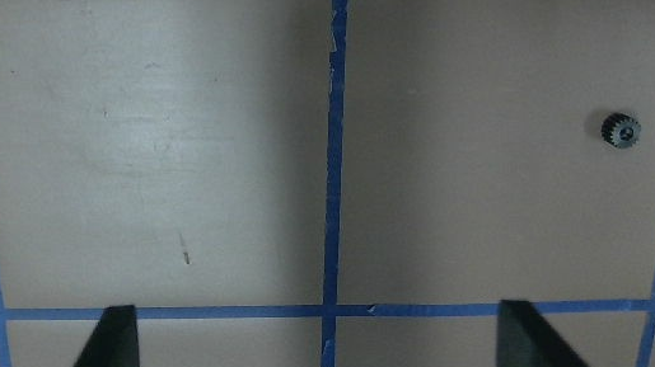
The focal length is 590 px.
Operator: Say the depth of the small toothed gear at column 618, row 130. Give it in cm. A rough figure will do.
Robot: 39
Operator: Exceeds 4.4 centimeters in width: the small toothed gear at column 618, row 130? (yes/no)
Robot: No
